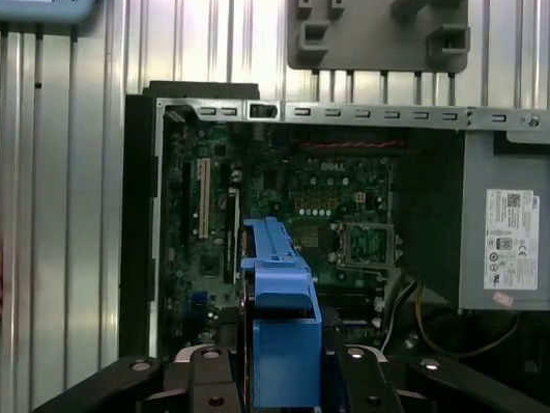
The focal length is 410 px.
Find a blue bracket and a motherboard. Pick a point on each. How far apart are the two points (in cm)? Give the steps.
Blue bracket: pixel (287, 330), depth ≈ 12.8 cm
Motherboard: pixel (326, 185), depth ≈ 45.7 cm
Difference across the image ≈ 8.1 cm
Depth difference = 45.7 - 12.8 = 32.9 cm
Straight-line distance = sqrt(difference across the image^2 + depth difference^2) = sqrt(8.1^2 + 32.9^2) = 33.9 cm
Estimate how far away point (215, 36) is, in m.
0.474
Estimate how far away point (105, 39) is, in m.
0.472
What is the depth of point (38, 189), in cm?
47.1
